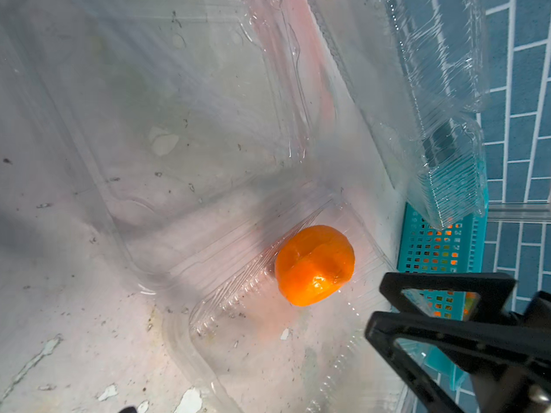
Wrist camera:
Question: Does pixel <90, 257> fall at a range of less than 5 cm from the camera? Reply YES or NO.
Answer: NO.

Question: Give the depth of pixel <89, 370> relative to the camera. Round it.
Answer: ~13 cm.

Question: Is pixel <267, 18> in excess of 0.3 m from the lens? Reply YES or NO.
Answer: NO.

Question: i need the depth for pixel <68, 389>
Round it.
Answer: ~13 cm.

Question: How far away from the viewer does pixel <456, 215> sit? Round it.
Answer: ~37 cm.

